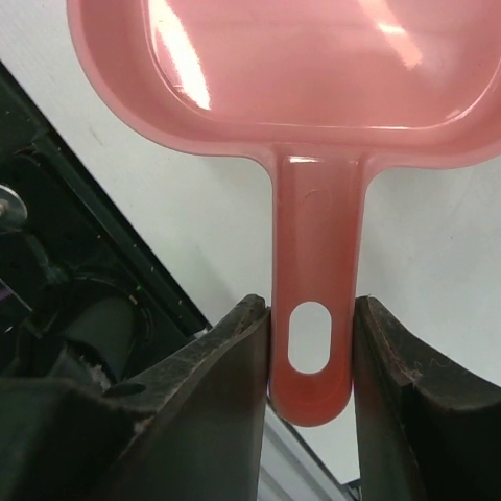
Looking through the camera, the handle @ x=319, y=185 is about 12.1 centimetres away.
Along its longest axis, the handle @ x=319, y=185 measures 8.0 centimetres.
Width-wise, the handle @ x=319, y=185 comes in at 2.3 centimetres.
